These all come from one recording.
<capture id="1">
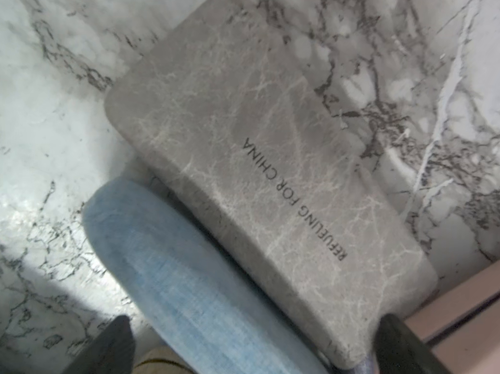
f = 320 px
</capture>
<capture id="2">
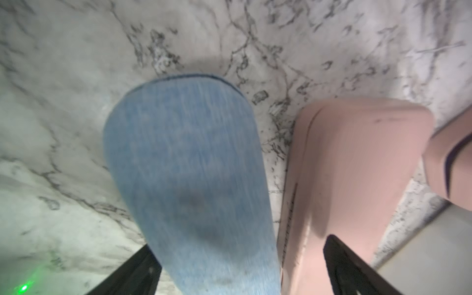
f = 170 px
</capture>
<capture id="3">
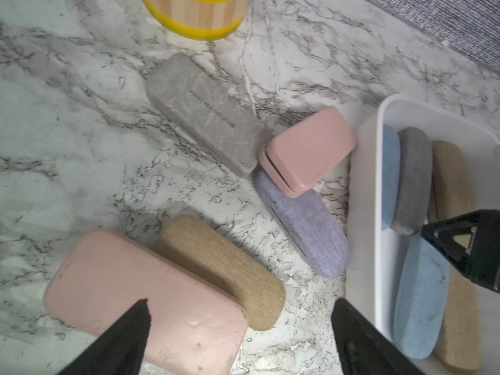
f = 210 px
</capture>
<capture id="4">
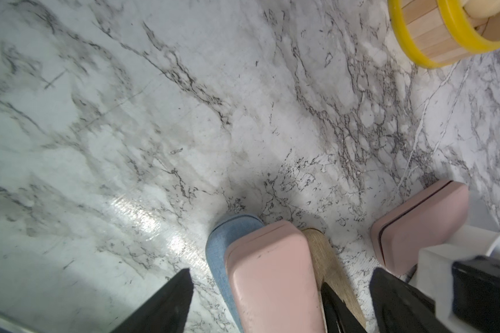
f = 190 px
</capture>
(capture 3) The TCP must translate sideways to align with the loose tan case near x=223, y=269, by 1.4 cm left.
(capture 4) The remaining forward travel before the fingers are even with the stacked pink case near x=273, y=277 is 3.8 cm.
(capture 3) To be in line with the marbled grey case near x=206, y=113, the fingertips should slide 3.5 cm left.
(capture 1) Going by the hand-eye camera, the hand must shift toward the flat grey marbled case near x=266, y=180 up.
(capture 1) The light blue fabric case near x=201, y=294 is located 1.8 cm from the end effector's fingertips.
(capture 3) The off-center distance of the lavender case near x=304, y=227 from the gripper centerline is 8.1 cm right.
